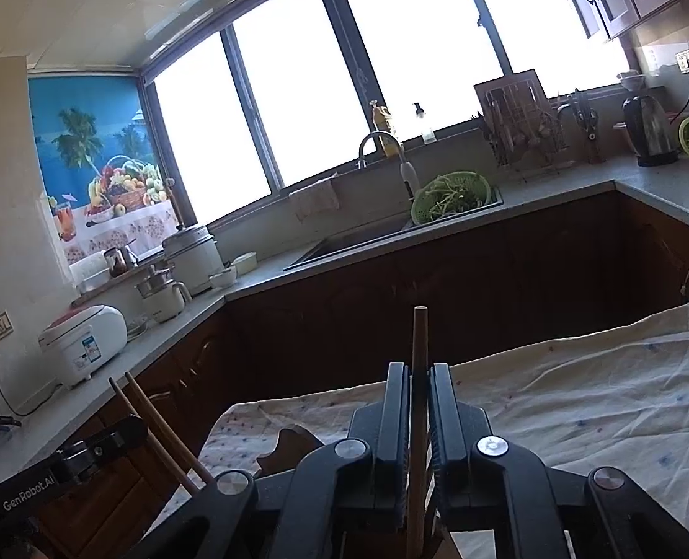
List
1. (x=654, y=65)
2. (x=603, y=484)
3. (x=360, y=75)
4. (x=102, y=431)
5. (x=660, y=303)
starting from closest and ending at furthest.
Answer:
1. (x=603, y=484)
2. (x=102, y=431)
3. (x=660, y=303)
4. (x=654, y=65)
5. (x=360, y=75)

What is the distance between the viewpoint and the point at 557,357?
0.39 metres

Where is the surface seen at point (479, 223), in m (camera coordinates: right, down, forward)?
(0.399, -0.168, 1.077)

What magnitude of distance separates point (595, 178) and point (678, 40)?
30.50 inches

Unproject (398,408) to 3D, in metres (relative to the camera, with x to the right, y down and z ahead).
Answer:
(0.014, 0.035, 0.100)

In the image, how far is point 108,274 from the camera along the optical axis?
1.58 meters

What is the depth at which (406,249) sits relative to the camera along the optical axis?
1.18 m

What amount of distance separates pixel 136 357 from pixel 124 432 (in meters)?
1.09

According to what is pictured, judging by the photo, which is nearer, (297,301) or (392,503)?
(392,503)

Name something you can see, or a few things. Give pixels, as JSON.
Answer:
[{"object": "rice cooker", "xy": [85, 346]}]

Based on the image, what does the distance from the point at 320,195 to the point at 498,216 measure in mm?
959

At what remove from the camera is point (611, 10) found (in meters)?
0.85

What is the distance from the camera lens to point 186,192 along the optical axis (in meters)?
2.31

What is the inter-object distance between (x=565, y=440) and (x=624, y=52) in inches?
74.73

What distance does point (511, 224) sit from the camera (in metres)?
1.05

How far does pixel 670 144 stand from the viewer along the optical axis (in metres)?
0.80

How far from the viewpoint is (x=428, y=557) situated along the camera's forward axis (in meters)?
0.13

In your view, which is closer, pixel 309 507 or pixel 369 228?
pixel 309 507
